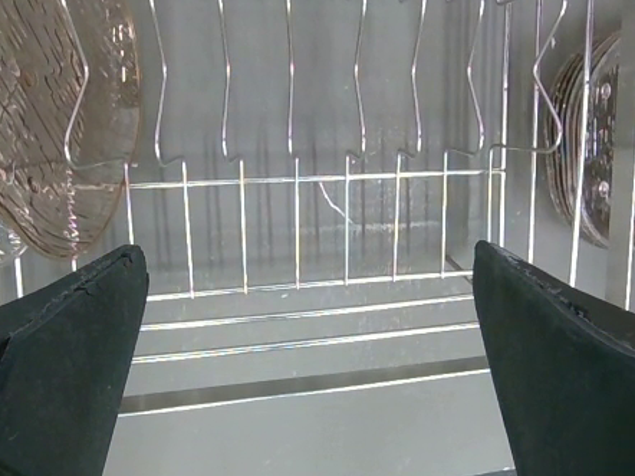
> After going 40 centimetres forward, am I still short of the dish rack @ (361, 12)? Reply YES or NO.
NO
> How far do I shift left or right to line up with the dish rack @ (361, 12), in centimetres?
3.1 centimetres right
